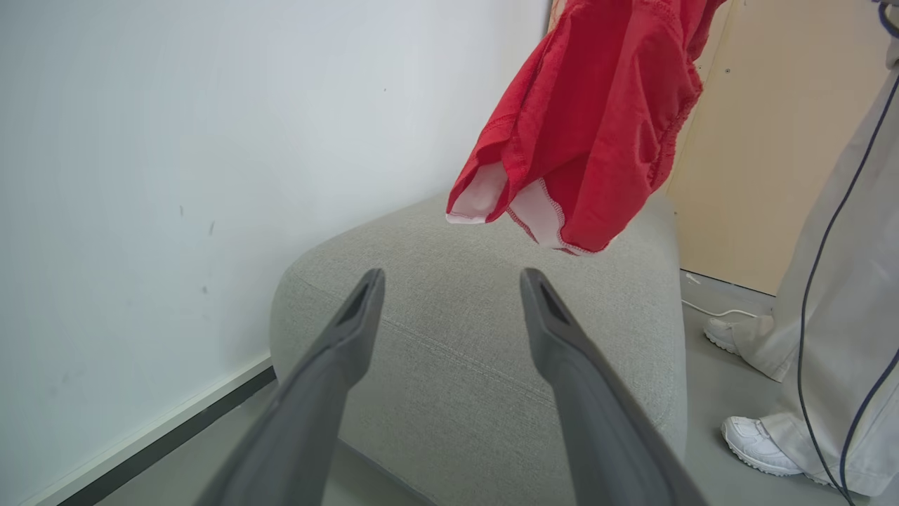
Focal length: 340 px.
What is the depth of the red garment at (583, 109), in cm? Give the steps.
Actual span: about 12.5 cm
Edges: (517, 75), (672, 155)
Span in pixels = sqrt((672 - 517)^2 + (155 - 75)^2) = 174 px
Distance = focal length * actual span / span in pixels = 340 * 12.5 / 174 = 24.4 cm
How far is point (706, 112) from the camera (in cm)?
117.3
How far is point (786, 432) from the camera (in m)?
0.597
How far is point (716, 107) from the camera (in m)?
1.159
